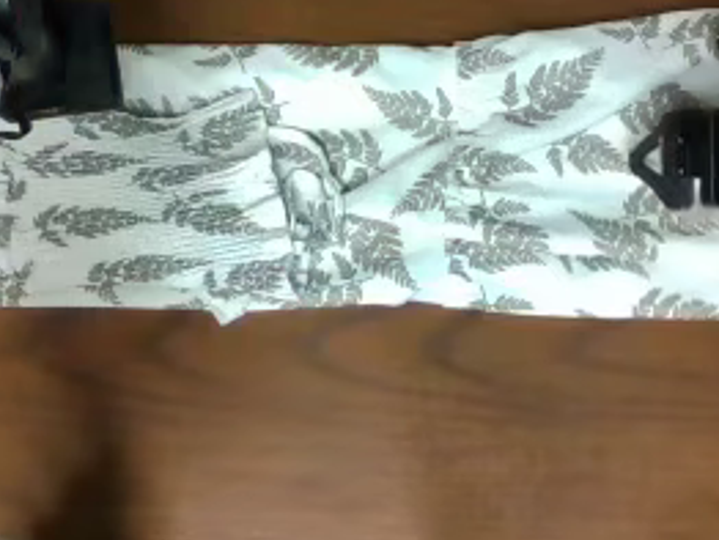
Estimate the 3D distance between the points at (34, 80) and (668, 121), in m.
0.418
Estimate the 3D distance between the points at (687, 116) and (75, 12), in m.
0.402
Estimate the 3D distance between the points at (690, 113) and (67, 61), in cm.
40.6
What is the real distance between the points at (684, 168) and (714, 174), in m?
0.022
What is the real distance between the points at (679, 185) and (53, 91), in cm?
41.1
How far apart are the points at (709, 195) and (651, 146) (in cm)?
7.4
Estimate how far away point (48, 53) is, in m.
0.676
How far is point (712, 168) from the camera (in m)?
0.821
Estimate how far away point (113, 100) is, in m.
0.749
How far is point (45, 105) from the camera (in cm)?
72.5
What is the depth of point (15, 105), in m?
0.724
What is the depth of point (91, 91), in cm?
72.8
